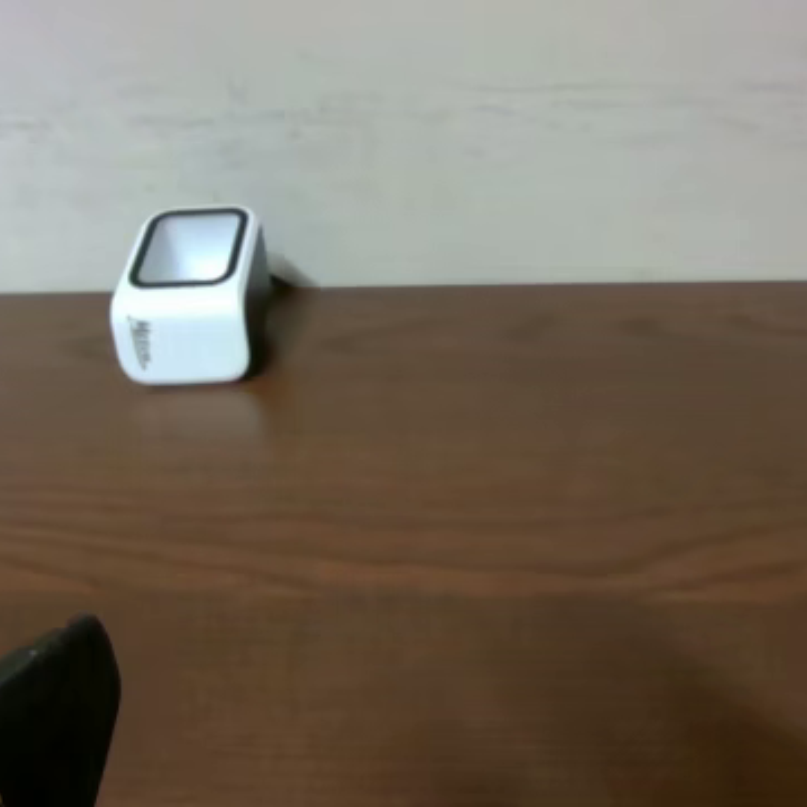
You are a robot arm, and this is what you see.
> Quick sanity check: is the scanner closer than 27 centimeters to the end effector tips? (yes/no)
No.
